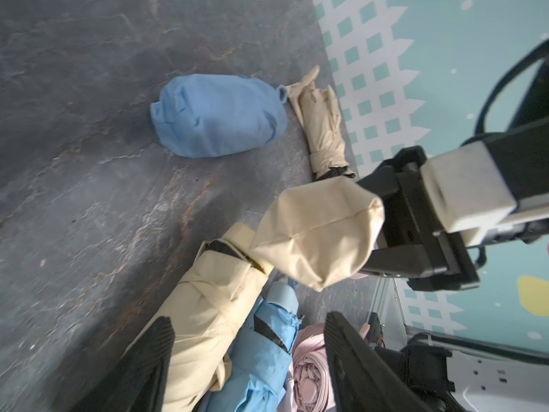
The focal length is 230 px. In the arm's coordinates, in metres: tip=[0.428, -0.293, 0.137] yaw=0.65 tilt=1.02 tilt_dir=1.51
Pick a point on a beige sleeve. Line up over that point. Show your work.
Beige sleeve: pixel (316, 236)
Where the gripper would land: (133, 299)
Gap right in the picture ≈ 0.039 m
Gap up in the picture ≈ 0.038 m
Picture right, in the arm's axes = (cos(yaw), sin(yaw)) = (cos(0.65), sin(0.65)) = (0.796, 0.605)
Picture up, in the arm's axes = (-sin(yaw), cos(yaw)) = (-0.605, 0.796)
Move = gap right * picture right + gap up * picture up = 0.039 * (0.796, 0.605) + 0.038 * (-0.605, 0.796) = (0.008, 0.054) m
New position = tip + move = (0.428, -0.293) + (0.008, 0.054) = (0.436, -0.239) m
Length of the move = sqrt(0.008^2 + 0.054^2) = 0.055 m
Lined up before the move (within 0.02 m)? 0.055 >= 0.02, so no
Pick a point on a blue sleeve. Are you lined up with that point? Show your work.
Blue sleeve: pixel (220, 114)
Where the gripper would land: (133, 299)
Gap right in the picture ≈ 0.035 m
Gap up in the picture ≈ 0.138 m
Picture right, in the arm's axes = (cos(yaw), sin(yaw)) = (cos(0.65), sin(0.65)) = (0.796, 0.605)
Picture up, in the arm's axes = (-sin(yaw), cos(yaw)) = (-0.605, 0.796)
Move = gap right * picture right + gap up * picture up = 0.035 * (0.796, 0.605) + 0.138 * (-0.605, 0.796) = (-0.056, 0.131) m
New position = tip + move = (0.428, -0.293) + (-0.056, 0.131) = (0.372, -0.162) m
Length of the move = sqrt((-0.056)^2 + 0.131^2) = 0.142 m
Lined up (within 0.02 m)? 0.142 >= 0.02, so no
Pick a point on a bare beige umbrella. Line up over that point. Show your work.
Bare beige umbrella: pixel (213, 309)
Where the gripper would land: (133, 299)
Gap right in the picture ≈ 0.034 m
Gap up in the picture ≈ -0.005 m
Picture right, in the arm's axes = (cos(yaw), sin(yaw)) = (cos(0.65), sin(0.65)) = (0.796, 0.605)
Picture up, in the arm's axes = (-sin(yaw), cos(yaw)) = (-0.605, 0.796)
Move = gap right * picture right + gap up * picture up = 0.034 * (0.796, 0.605) + (-0.005) * (-0.605, 0.796) = (0.030, 0.017) m
New position = tip + move = (0.428, -0.293) + (0.030, 0.017) = (0.458, -0.276) m
Length of the move = sqrt(0.030^2 + 0.017^2) = 0.034 m
Lined up before the move (within 0.02 m)? 0.034 >= 0.02, so no
